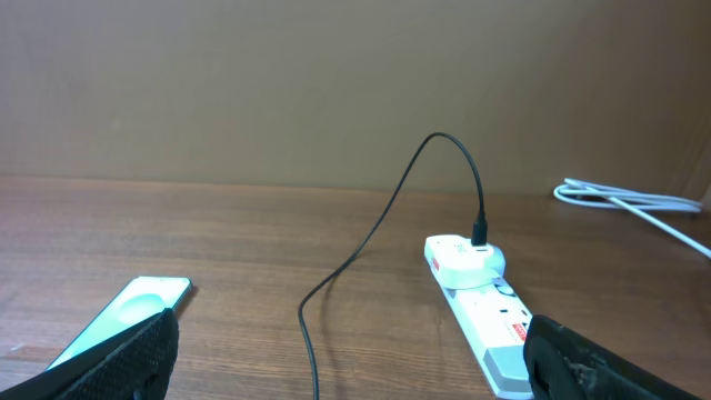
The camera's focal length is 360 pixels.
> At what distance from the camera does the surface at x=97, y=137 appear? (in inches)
Depth: 25.2 inches.
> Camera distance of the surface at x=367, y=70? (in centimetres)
It's roughly 56.5 centimetres from the lens.
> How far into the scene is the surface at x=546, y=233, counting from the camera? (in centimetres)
Somewhere near 51.1 centimetres.
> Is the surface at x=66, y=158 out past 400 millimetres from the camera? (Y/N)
Y
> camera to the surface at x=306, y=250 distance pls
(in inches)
I'd say 18.3 inches.
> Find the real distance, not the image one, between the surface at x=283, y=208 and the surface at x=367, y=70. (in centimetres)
Around 25.3 centimetres, point to point.
